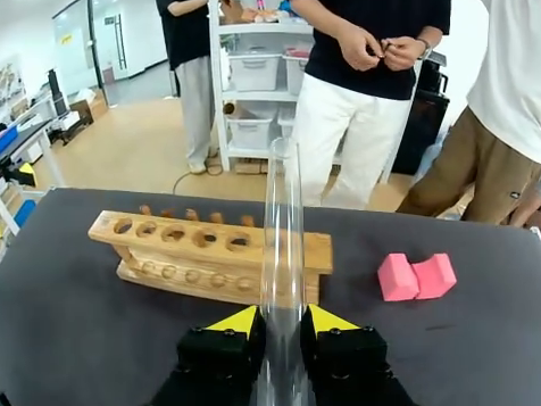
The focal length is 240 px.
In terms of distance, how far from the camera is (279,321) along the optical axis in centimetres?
9.6

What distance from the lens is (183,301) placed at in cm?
23.5

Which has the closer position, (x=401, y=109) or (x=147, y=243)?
(x=147, y=243)

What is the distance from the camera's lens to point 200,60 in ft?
3.926

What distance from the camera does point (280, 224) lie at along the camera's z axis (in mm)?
127

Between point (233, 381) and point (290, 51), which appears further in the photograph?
point (290, 51)

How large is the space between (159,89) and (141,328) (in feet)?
13.125

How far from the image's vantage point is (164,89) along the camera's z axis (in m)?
3.237

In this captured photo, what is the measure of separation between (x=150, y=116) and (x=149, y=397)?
3.096 m

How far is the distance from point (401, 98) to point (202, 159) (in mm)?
1373

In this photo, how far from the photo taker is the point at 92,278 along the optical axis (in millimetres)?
246

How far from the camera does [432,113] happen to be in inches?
51.13

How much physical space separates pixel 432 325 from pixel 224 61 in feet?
4.828

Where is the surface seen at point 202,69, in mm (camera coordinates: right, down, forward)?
(-417, -801, 1248)

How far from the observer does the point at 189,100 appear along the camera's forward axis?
135.4cm

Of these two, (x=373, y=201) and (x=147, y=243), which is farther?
(x=373, y=201)

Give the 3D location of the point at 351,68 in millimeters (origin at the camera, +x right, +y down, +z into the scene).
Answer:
(217, -381, 570)

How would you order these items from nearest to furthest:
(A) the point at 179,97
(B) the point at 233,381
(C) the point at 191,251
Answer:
(B) the point at 233,381 < (C) the point at 191,251 < (A) the point at 179,97

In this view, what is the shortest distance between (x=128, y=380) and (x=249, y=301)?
16.2 centimetres

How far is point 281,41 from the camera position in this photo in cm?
140.9

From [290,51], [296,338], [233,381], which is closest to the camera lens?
[233,381]

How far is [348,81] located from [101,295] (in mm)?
732

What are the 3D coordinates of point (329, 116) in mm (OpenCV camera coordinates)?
(174, -268, 690)
